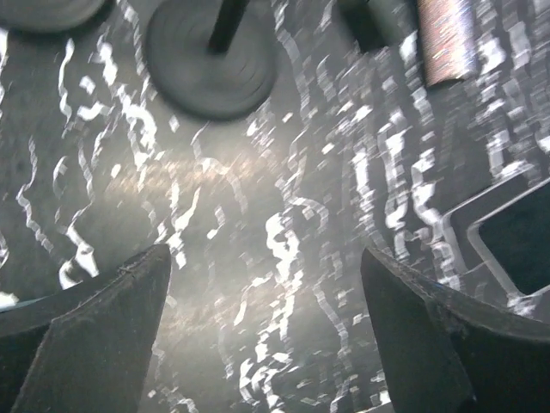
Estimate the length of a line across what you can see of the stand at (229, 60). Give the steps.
Actual size ≈ 10.9 cm
Opposite edges: (146, 60), (275, 60)
Size in pixels = 275 − 146 = 129 px
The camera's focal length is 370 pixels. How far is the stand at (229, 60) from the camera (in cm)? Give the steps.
Distance = focal length × actual size ÷ size in pixels = 370 × 10.9 ÷ 129 = 31.3 cm
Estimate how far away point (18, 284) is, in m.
0.262
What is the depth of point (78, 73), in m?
0.281
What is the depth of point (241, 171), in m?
0.323
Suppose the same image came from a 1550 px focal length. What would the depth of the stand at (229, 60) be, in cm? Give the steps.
Distance = focal length × actual size ÷ size in pixels = 1550 × 10.9 ÷ 129 = 131.0 cm
